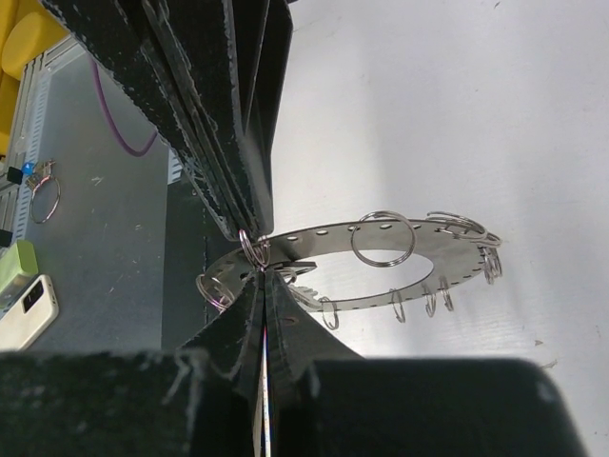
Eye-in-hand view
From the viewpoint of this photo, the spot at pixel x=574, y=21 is 36.5 cm away.
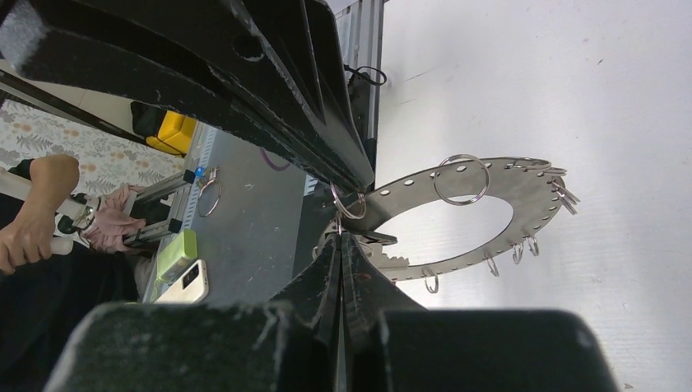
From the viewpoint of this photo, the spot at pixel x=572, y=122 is 36.0 cm away.
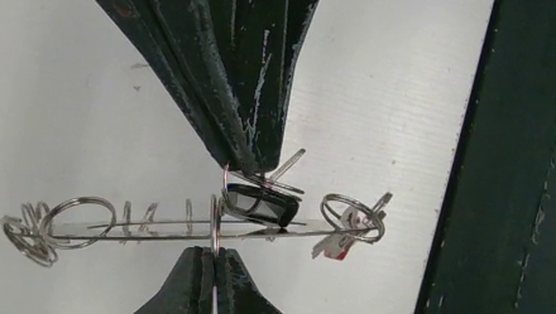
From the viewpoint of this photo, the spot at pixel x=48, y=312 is 37.9 cm away.
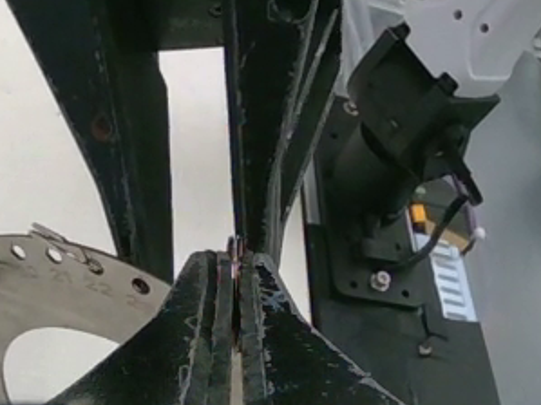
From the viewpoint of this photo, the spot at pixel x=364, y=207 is 57.7 cm away.
